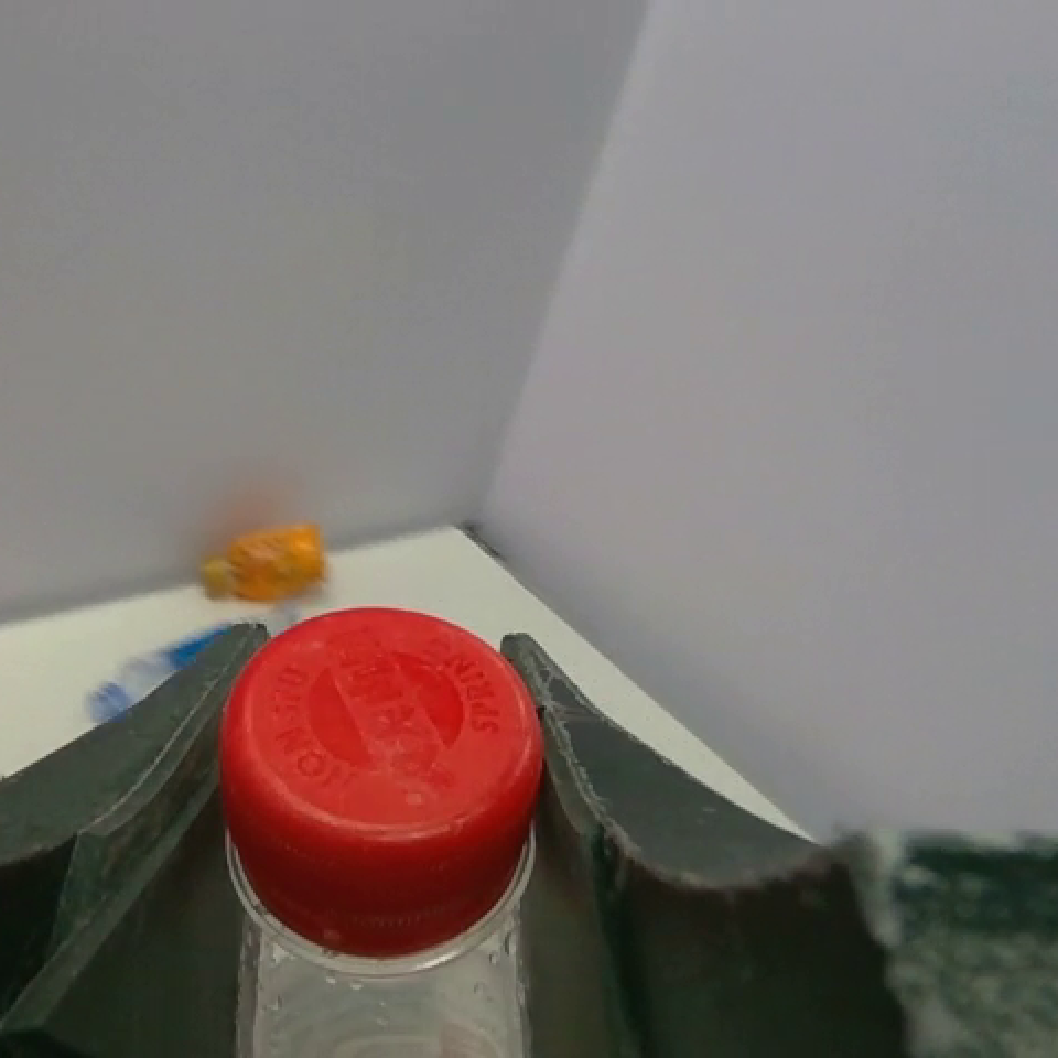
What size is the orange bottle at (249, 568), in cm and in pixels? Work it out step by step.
Real size ≈ 11.8 cm
Edges: (201, 578), (322, 554)
Size in the image = √((322 - 201)² + (578 - 554)²) = 123 px
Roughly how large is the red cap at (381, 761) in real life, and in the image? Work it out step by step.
Real size ≈ 3.6 cm
Edges: (381, 609), (381, 955)
Size in the image = 955 - 609 = 346 px
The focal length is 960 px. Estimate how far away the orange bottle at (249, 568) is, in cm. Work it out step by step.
Depth = focal length · real size / size in the image = 960 · 11.8 / 123 = 92.1 cm
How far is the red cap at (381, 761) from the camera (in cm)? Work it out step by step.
Depth = focal length · real size / size in the image = 960 · 3.6 / 346 = 10.0 cm
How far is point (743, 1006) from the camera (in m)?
0.046
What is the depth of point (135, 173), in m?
0.674
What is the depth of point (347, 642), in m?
0.105
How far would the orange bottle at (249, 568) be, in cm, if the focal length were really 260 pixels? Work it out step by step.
Depth = focal length · real size / size in the image = 260 · 11.8 / 123 = 24.9 cm
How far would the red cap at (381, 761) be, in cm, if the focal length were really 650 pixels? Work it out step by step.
Depth = focal length · real size / size in the image = 650 · 3.6 / 346 = 6.8 cm
